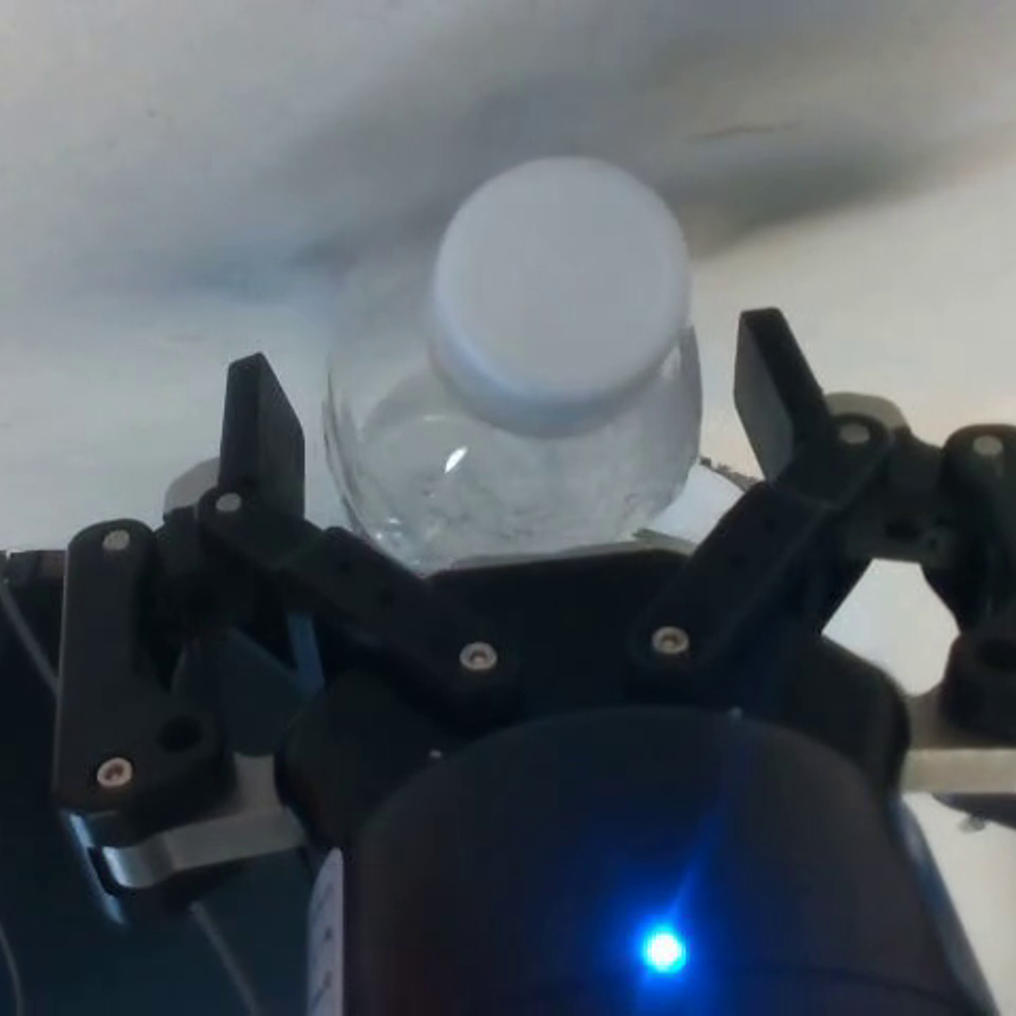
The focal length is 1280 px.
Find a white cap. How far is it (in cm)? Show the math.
Position in the image: (559, 295)
Endpoints: (432, 297), (688, 297)
Apparent span = 688 - 432 = 256 px
Physical span ~ 3.1 cm
Depth = focal length * physical span / apparent span = 1280 * 3.1 / 256 = 15.5 cm
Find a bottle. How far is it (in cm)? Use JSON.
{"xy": [470, 348], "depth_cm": 16.2}
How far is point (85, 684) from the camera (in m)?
0.153
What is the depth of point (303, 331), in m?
0.285
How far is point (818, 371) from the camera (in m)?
0.392
